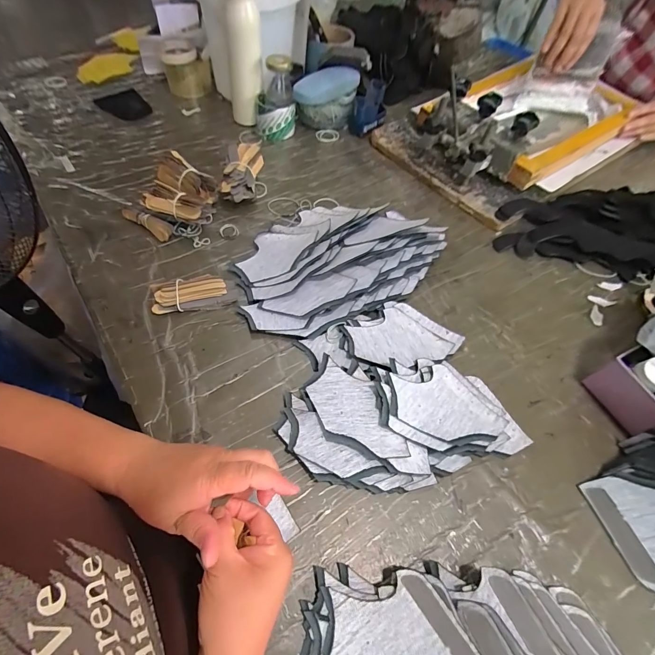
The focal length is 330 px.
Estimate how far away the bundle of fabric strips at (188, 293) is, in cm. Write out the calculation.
Edges: (151, 302), (234, 289)
Physical size ≈ 12.5 cm
Apparent size = √((234 − 151)² + (302 − 289)²) = 84 px
Distance from the camera = focal length × physical size / apparent size = 330 × 12.5 / 84 = 49.1 cm
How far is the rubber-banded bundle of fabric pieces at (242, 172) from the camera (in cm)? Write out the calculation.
Edges: (251, 142), (235, 203)
Physical size ≈ 11.7 cm
Apparent size = √((251 − 235)² + (203 − 142)²) = 63 px
Distance from the camera = focal length × physical size / apparent size = 330 × 11.7 / 63 = 61.3 cm
